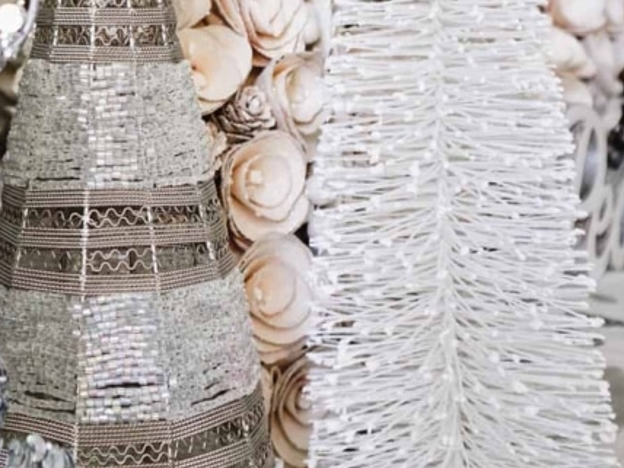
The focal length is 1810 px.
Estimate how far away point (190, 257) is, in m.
0.70
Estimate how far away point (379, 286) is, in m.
0.82
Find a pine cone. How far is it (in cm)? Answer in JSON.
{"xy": [245, 114], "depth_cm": 85.8}
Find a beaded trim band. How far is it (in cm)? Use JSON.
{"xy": [111, 239], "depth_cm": 68.8}
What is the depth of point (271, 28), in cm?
86.2
